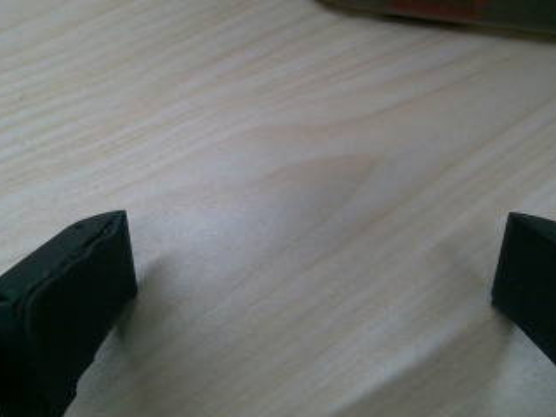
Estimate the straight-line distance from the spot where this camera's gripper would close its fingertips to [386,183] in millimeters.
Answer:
26

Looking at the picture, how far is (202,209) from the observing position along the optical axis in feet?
0.351

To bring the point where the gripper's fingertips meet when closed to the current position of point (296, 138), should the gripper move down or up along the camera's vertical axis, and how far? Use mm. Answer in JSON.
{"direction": "up", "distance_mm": 29}

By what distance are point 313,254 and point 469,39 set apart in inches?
4.01

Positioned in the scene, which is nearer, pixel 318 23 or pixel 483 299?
pixel 483 299

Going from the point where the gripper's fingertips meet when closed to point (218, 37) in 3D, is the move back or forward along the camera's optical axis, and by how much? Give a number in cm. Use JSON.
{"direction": "forward", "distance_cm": 2.4}

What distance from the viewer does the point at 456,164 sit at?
11.2 cm

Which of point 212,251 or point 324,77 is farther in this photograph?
point 324,77

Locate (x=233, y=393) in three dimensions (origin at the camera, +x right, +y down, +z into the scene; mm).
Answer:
(-10, 43, 86)

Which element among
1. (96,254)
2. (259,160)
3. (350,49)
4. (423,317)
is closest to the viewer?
(96,254)

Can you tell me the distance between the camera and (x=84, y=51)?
0.444 ft

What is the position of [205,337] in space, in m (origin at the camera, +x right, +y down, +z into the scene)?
(-0.018, 0.032, 0.092)

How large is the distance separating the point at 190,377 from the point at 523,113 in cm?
12.6

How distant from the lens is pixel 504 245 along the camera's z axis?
0.082m

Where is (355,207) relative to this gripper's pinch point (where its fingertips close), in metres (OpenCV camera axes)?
(0.012, -0.008, -0.007)

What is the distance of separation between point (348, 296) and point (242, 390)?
34mm

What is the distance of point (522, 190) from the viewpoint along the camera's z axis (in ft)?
0.356

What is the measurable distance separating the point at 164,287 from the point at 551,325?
86 mm

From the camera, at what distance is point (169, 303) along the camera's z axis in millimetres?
95

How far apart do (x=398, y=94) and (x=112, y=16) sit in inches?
4.37

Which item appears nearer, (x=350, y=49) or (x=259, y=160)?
(x=259, y=160)

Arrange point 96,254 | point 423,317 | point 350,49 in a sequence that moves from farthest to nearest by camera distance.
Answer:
point 350,49 > point 423,317 > point 96,254

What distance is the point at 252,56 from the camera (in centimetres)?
13.3

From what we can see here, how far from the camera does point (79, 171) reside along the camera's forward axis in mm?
113

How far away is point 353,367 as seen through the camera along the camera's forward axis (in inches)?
3.48

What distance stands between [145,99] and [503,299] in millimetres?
119

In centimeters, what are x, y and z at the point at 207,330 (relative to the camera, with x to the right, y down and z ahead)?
(-1.7, 3.0, 9.2)
